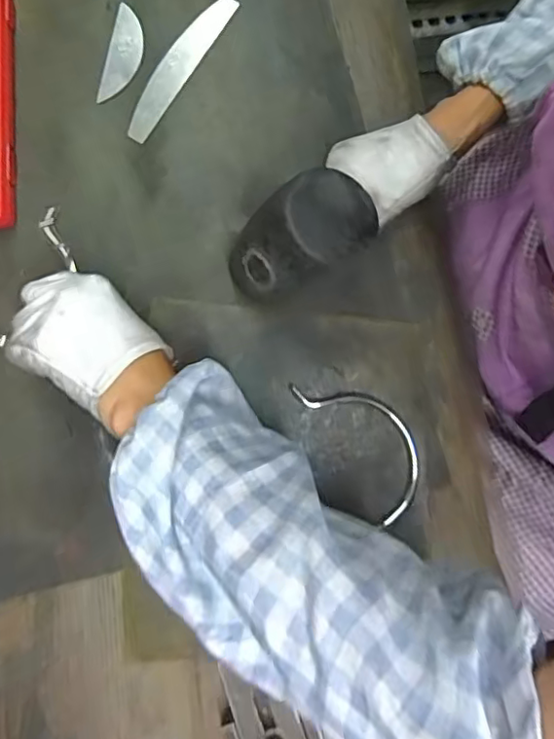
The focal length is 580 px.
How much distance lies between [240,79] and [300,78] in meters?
0.052

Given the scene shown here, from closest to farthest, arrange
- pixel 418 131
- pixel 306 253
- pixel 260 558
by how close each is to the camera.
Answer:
1. pixel 260 558
2. pixel 306 253
3. pixel 418 131

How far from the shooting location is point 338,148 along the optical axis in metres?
0.404

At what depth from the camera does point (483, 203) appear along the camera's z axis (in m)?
0.482

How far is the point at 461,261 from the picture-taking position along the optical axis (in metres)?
0.493

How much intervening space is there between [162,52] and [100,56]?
0.058 m

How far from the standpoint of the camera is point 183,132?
45.5cm

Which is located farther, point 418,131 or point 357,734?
point 418,131

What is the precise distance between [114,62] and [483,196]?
0.343m

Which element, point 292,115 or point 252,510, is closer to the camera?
point 252,510

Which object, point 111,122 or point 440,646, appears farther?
point 111,122

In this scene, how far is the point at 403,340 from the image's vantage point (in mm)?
462

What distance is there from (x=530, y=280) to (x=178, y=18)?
14.30 inches

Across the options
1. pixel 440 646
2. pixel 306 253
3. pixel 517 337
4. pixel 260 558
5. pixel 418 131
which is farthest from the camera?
pixel 517 337

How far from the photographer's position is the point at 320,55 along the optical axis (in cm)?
46.5

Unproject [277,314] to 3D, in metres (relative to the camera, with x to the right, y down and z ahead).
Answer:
(0.000, -0.051, 0.457)

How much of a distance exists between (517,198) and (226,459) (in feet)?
0.962

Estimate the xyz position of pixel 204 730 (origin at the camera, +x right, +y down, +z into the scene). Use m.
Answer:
(-0.051, 0.229, 0.474)

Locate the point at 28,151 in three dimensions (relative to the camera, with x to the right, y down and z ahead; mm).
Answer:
(-208, -185, 447)

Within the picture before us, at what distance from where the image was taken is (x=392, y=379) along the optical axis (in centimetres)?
45.9

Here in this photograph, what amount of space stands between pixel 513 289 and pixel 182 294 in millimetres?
252

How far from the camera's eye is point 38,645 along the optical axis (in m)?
0.461

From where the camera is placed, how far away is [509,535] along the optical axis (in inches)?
21.20
